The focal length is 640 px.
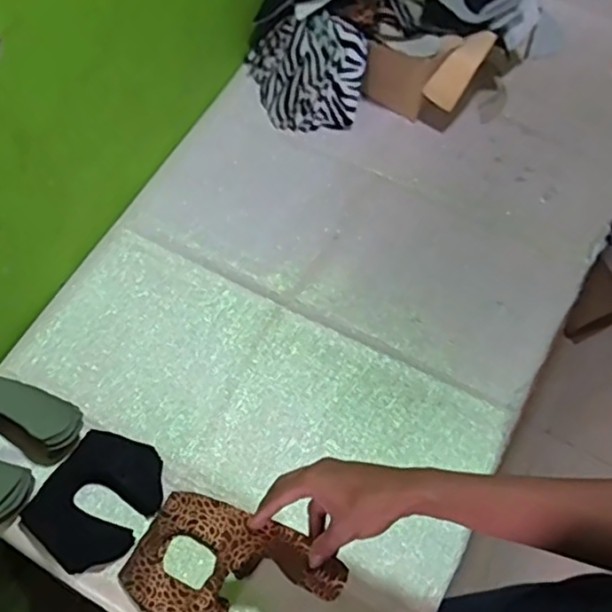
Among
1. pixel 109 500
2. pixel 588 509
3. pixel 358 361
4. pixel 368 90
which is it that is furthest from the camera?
pixel 368 90

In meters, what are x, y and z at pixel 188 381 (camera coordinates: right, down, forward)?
(-0.150, 0.097, 0.800)

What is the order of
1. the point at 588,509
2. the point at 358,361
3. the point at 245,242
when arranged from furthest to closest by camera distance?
the point at 245,242 → the point at 358,361 → the point at 588,509

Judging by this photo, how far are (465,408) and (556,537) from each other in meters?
0.324

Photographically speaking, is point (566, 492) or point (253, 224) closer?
point (566, 492)

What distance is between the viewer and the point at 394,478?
0.530m

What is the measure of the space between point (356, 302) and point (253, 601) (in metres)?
0.407

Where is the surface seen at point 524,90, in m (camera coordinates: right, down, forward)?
(0.329, -0.323, 1.064)

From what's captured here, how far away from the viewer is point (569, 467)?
61.16 inches

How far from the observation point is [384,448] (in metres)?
0.781

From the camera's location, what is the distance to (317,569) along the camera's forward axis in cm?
57.6

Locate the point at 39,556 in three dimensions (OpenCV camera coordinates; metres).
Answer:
(-0.304, 0.285, 0.683)

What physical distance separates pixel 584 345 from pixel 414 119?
940 millimetres

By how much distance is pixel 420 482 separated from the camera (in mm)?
522

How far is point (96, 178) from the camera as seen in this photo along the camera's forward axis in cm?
83.4

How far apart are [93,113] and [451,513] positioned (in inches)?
23.26

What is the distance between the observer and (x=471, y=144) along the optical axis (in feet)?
3.330

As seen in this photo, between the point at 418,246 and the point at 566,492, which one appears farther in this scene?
the point at 418,246

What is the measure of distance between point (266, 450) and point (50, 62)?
480mm

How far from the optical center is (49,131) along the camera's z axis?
0.702 meters

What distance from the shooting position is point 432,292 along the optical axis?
35.54 inches

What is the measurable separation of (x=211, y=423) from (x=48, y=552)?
239mm
